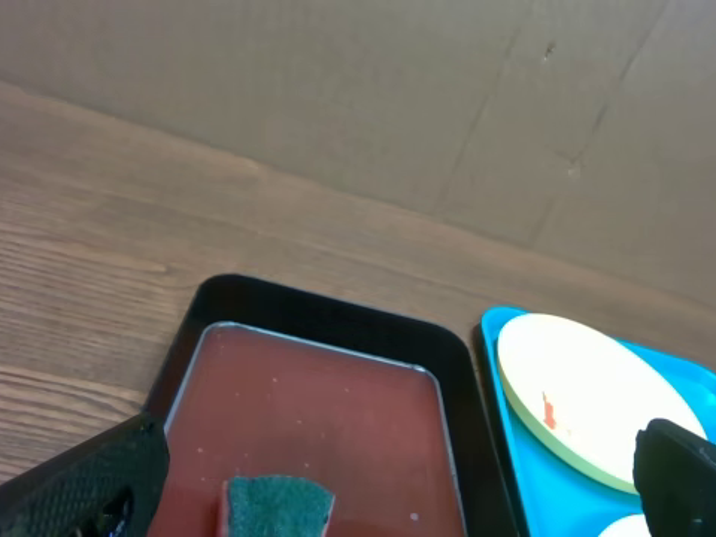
How far must the end effector move forward until its tips are level with the green sponge?
[a] 0.132 metres
[b] 0.240 metres
[c] 0.072 metres
[d] 0.040 metres
c

Which direction, up or down in its own view, must the hand go to point right at the green sponge?
[a] up
[b] down
b

Left/right offset of the green sponge with respect to the end effector?
[a] left: 0.053 metres
[b] right: 0.053 metres
a

